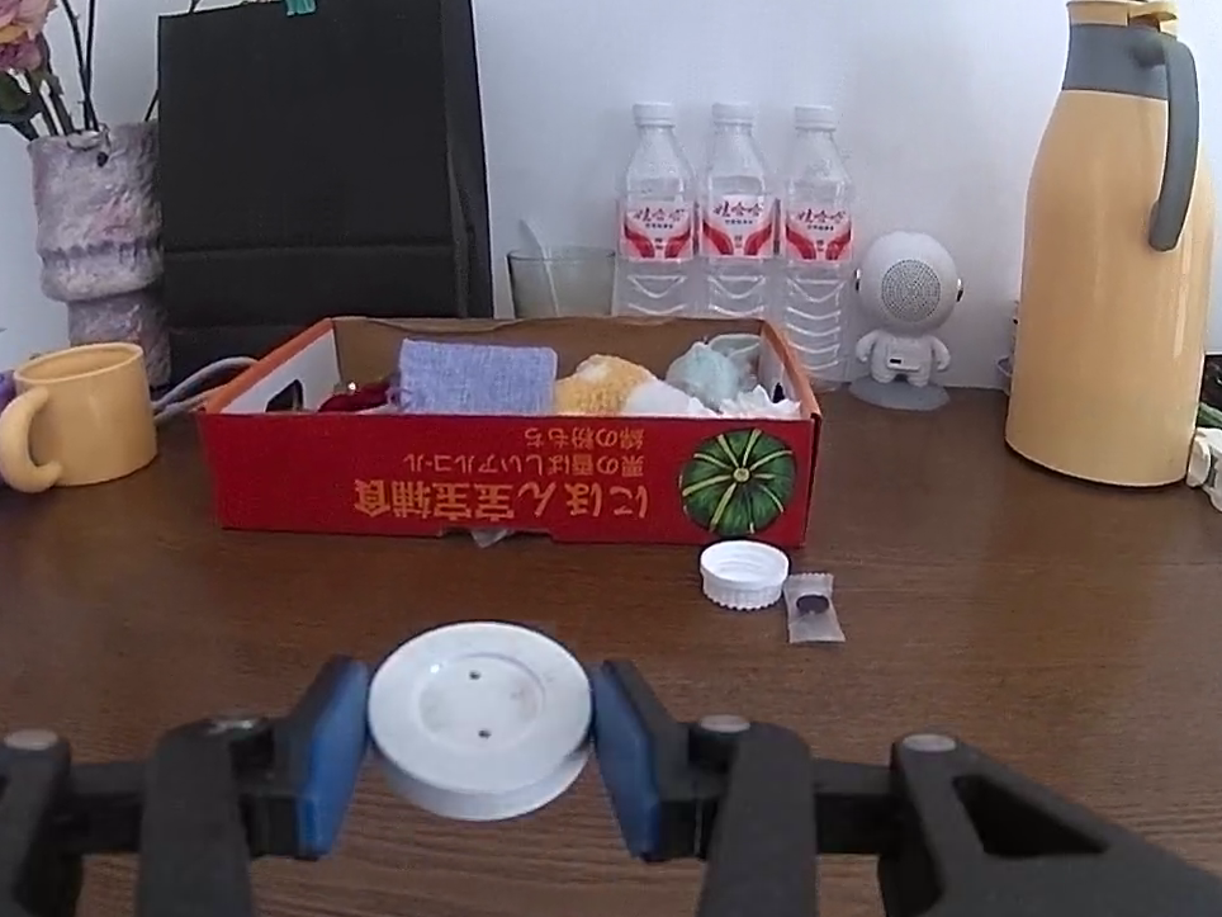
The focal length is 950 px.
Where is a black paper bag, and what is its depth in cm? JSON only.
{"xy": [318, 141], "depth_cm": 68.3}
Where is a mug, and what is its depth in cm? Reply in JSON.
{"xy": [85, 405], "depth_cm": 58.7}
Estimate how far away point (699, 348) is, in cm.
60.2
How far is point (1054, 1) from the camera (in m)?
0.605
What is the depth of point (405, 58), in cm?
64.3
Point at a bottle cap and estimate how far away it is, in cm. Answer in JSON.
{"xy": [479, 708], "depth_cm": 13.4}
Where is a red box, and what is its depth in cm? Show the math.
Pixel: (586, 480)
Opposite edges: (199, 422), (818, 433)
Size in pixels = sqrt((818 - 199)^2 + (433 - 422)^2) = 619 px
Physical size ≈ 32.6 cm
Distance = focal length * physical size / size in pixels = 950 * 32.6 / 619 = 50.0 cm
